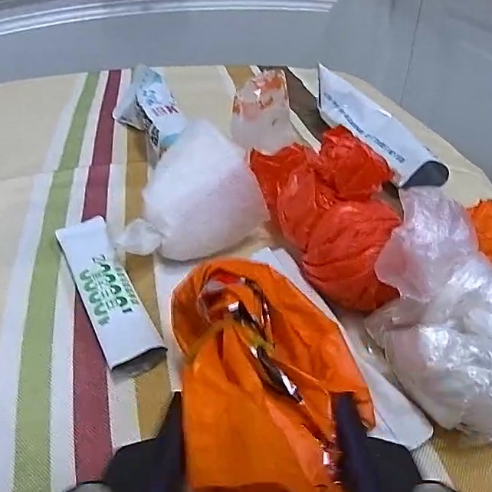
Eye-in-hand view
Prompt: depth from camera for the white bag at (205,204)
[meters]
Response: 0.180 meters

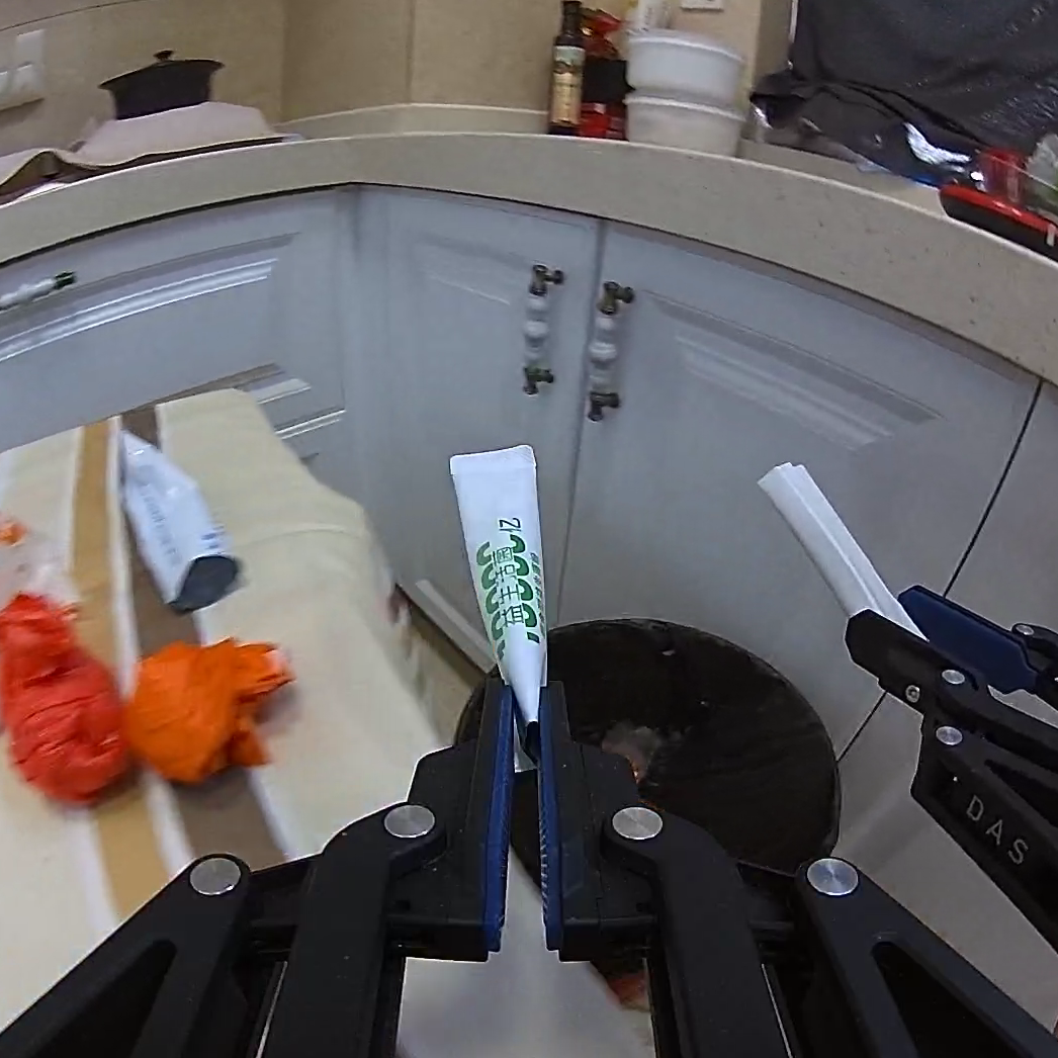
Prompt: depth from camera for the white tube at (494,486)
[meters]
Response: 0.167 meters

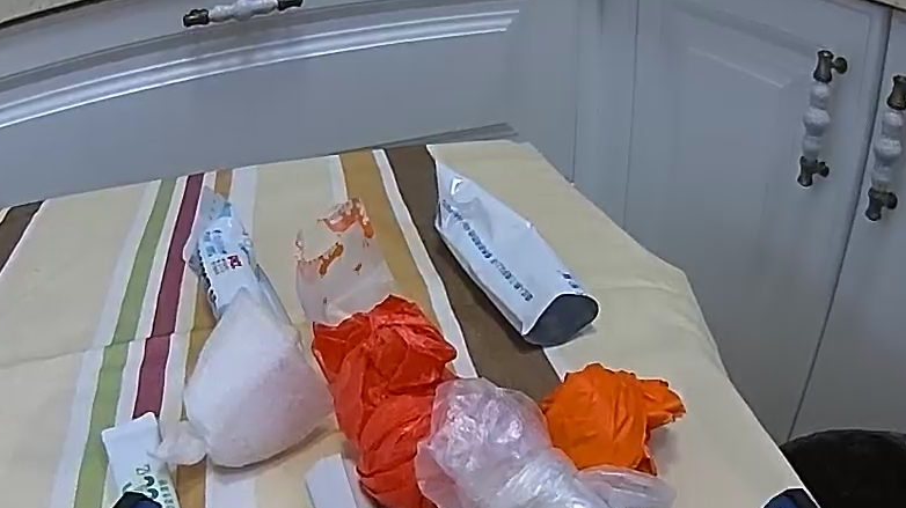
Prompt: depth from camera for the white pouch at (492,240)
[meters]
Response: 0.330 meters

